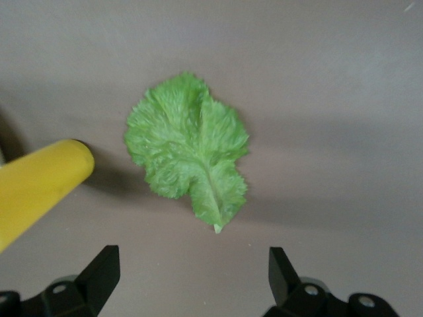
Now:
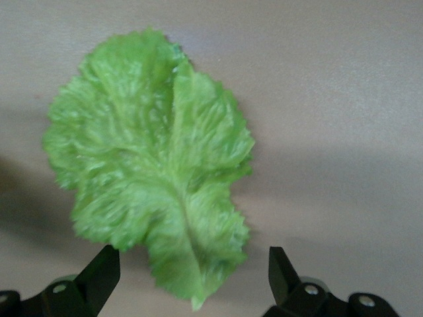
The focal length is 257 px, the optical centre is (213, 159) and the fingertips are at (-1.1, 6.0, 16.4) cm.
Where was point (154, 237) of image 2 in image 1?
[193, 190]
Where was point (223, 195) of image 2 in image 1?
[231, 166]
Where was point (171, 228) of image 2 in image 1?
[202, 185]
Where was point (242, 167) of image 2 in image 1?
[242, 150]
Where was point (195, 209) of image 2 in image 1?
[215, 174]
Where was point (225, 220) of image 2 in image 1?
[233, 181]
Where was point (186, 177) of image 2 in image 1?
[209, 157]
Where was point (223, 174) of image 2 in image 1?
[230, 154]
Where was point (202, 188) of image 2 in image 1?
[219, 163]
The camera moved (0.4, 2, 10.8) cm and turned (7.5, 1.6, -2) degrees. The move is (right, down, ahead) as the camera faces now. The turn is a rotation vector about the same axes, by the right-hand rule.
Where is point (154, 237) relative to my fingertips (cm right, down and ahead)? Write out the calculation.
Match in image 1: (193, 190)
Lens distortion: small
Without the rotation = (193, 190) rotated by (-7.5, -1.6, 2) degrees = (183, 224)
Disparity in x = 183 − 154 = 29 px
Pixels from centre = 183 − 213 = -30 px
Depth = (focal length × move right − pixels from centre × move ahead) / disparity = (257 × 0.4 − (-30) × 10.8) / 29 = (102.8 − (-324)) / 29 = 426.8 / 29 = 14.7 cm
Right of the camera = (x − centre x) × depth / focal length = (154 − 213) × 14.7 / 257 = -3.4 cm
Down from the camera = (y − centre y) × depth / focal length = (237 − 159) × 14.7 / 257 = 4.5 cm
From the fingertips = (right, down, depth) − fingertips = (-3.4, 4.5, 14.7) − (-1.1, 6.0, 16.4) = (-2.3, -1.5, -1.7) cm
If I closed now, would that point be between the fingertips? maybe
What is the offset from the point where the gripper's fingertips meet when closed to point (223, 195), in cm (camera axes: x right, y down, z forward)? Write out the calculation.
Match in image 1: (231, 166)
Lens distortion: small
Without the rotation = (231, 166) rotated by (-7.5, -1.6, 2) degrees = (223, 200)
Disparity in y = 200 − 195 = 5 px, too small to triangulate
Depth ≈ 15.3 cm
Right of the camera = (x − centre x) × depth / focal length = (223 − 213) × 15.3 / 257 = 0.6 cm
Down from the camera = (y − centre y) × depth / focal length = (195 − 159) × 15.3 / 257 = 2.1 cm
From the fingertips = (right, down, depth) − fingertips = (0.6, 2.1, 15.3) − (-1.1, 6.0, 16.4) = (1.7, -3.9, -1.1) cm
If I closed now, would that point be between the fingertips? no
